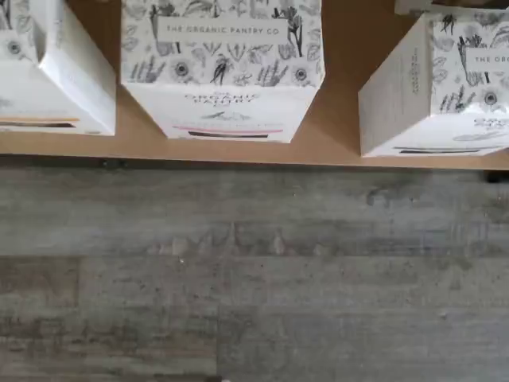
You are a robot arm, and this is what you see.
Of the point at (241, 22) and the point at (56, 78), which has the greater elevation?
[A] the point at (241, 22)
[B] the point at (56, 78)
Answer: A
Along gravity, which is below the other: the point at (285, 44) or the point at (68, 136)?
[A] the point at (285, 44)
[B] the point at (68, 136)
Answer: B
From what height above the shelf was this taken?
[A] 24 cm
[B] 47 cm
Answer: B
